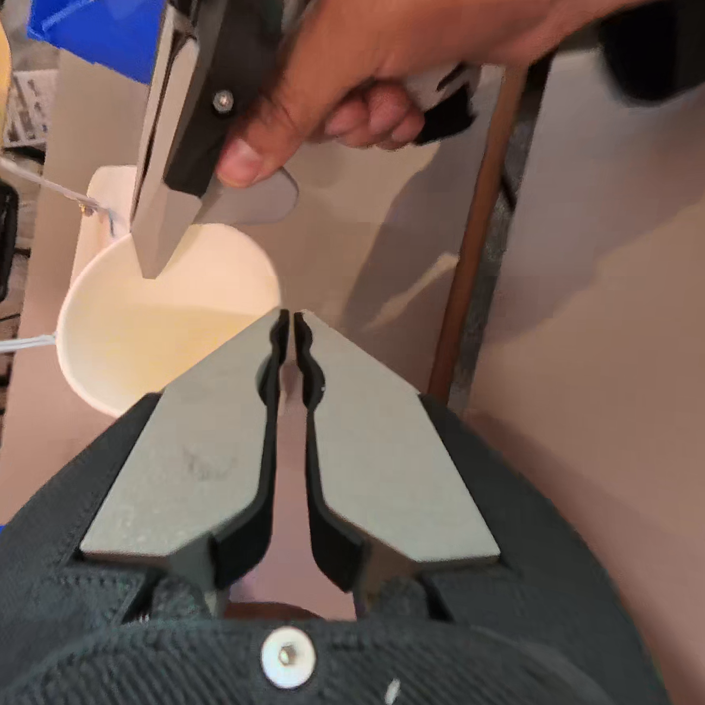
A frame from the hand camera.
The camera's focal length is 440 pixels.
- Can you tell how far pixel (695,647) is from the camera in centimetres?
= 17.7
- Does pixel (699,457) fall at a range of less than 10 cm from the camera?
= Nope
- Tell me the distance between the camera and pixel (228,40). Report lengths in centimetres.
= 10.7
- please estimate depth for pixel (473,208)
Report lengths in centimetres.
= 22.8
- Would you say pixel (114,115) is behind pixel (12,236), depth-wise, from the camera's view?
= Nope
- Work out how far pixel (524,365) is from the camera's viewpoint. Report lengths in centimetres.
= 21.2
